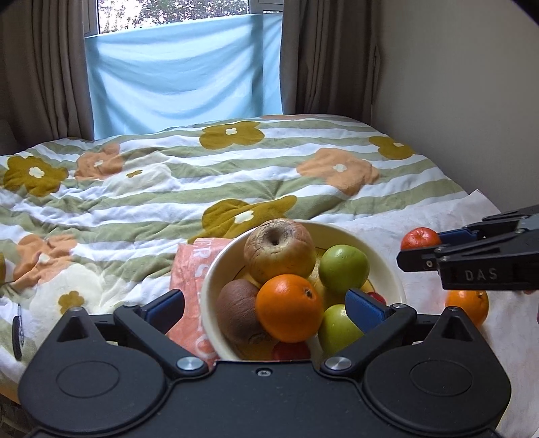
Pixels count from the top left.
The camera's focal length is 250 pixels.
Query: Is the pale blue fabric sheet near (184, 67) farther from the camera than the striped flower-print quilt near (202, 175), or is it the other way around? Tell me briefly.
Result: The pale blue fabric sheet is farther.
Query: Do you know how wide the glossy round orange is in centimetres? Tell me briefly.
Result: Just about 5 cm.
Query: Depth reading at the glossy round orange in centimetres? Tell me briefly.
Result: About 18 cm.
